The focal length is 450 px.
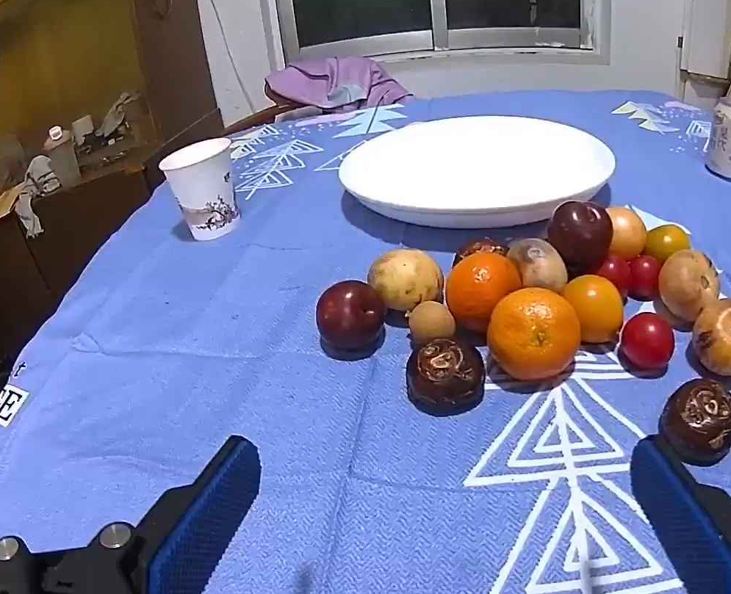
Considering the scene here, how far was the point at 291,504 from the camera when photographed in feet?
0.611

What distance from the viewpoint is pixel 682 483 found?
6.9cm

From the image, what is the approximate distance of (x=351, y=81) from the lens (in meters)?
1.156

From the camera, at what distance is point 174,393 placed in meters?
0.258

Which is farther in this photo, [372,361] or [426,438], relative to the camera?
[372,361]

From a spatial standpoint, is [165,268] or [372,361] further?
[165,268]

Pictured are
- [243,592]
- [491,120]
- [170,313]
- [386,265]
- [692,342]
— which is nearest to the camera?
[243,592]

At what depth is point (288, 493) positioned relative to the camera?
0.628ft

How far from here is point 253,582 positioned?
0.157 meters

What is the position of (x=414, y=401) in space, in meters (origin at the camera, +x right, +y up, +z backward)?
(0.024, -0.053, -0.226)

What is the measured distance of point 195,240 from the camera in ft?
1.412

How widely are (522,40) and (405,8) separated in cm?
43.4

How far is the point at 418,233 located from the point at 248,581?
279 millimetres

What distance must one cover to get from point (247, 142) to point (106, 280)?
0.363 meters

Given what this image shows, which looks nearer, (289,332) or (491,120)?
(289,332)

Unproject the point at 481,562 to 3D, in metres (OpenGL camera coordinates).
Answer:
(0.041, -0.102, -0.148)

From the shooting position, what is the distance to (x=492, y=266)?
0.793 feet

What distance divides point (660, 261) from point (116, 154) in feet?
4.548

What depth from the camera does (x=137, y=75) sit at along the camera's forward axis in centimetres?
104.9

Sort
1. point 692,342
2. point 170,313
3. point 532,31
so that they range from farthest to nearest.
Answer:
point 532,31, point 170,313, point 692,342

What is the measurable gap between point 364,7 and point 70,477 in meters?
1.646

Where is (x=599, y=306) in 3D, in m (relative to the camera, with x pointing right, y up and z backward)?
(0.123, -0.004, -0.217)

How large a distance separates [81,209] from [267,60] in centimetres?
78.1
